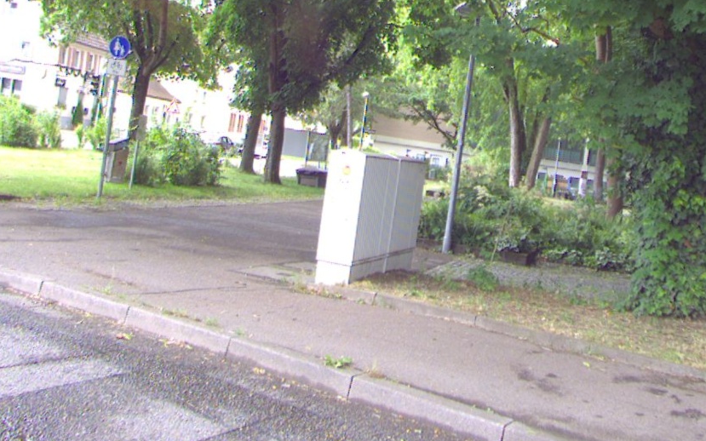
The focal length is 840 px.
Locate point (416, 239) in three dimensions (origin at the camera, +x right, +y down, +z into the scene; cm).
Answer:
(80, 22, 1044)

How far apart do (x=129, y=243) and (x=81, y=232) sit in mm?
971

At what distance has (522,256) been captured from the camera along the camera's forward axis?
14106mm

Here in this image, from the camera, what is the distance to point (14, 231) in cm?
1014

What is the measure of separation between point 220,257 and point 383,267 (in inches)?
83.9

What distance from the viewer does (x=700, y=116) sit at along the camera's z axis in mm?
8264

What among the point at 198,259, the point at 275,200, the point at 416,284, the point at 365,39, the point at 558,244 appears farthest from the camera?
the point at 365,39

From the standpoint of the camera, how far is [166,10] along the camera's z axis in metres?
30.3

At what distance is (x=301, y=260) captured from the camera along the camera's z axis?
11118mm

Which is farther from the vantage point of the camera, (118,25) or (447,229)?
(118,25)

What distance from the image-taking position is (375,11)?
28.5 metres

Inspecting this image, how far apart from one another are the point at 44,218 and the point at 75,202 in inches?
118

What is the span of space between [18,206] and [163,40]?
18.3m

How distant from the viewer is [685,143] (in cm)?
836

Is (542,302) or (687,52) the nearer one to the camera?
(687,52)

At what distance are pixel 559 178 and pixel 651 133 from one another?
5251 centimetres

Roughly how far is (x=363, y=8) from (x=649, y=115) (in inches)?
699

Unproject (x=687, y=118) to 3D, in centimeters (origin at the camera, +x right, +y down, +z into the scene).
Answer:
(290, -84, 707)

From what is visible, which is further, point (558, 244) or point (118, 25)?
point (118, 25)

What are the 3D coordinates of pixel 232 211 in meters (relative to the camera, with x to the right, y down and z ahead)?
(-2.40, -0.20, 17.04)

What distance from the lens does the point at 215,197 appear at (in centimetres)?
2005

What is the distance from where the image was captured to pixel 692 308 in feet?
27.2

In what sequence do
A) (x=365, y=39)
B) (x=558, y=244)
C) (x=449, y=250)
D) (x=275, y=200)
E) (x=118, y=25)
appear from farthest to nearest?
(x=118, y=25) → (x=365, y=39) → (x=275, y=200) → (x=558, y=244) → (x=449, y=250)
